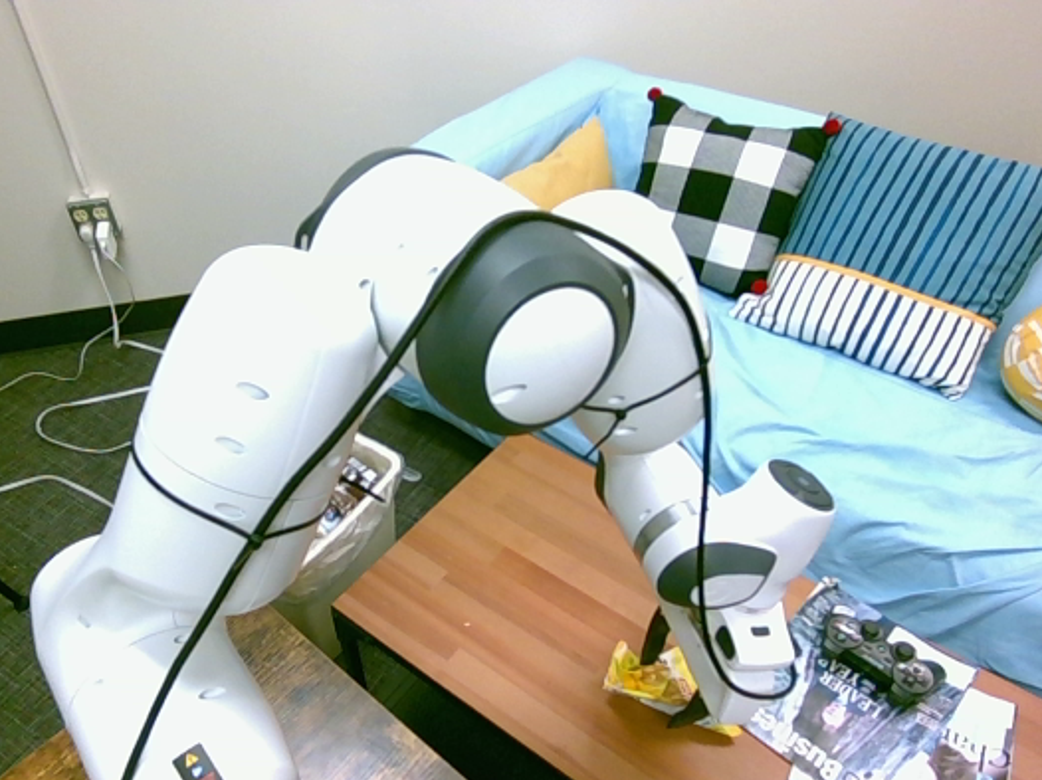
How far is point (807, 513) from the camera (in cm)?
66.6
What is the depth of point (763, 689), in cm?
74.6
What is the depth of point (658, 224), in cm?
43.4
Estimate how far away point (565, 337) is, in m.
0.34
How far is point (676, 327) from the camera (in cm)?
45.5
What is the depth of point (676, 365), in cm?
46.9
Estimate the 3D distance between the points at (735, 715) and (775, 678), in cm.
5.4
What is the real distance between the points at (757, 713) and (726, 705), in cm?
3.6
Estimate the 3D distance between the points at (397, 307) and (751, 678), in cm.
55.3
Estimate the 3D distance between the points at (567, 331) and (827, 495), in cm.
44.0
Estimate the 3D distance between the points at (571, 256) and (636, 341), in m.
0.12
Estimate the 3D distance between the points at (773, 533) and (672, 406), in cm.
24.5
